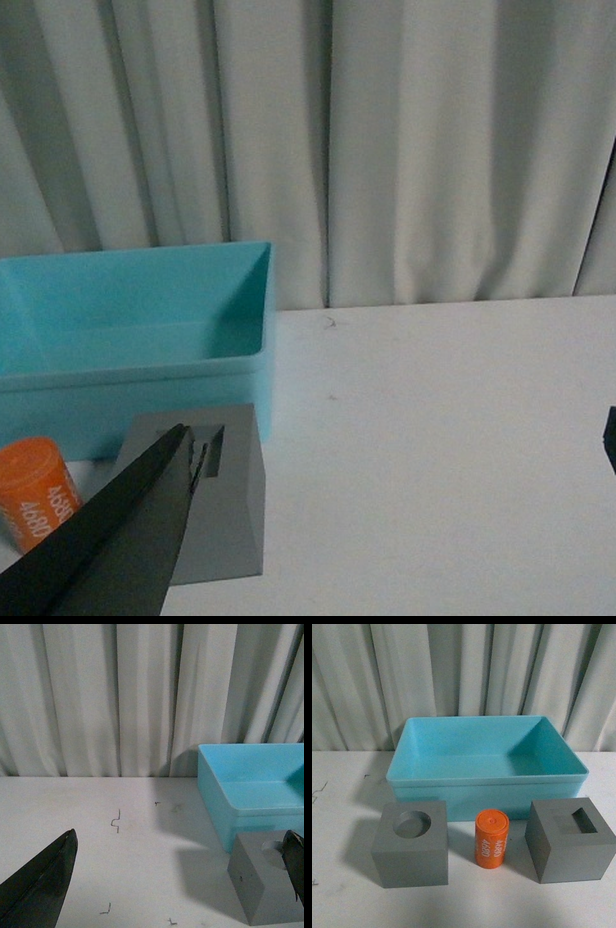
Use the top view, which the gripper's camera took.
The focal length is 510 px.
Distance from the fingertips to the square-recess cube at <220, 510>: 243 mm.
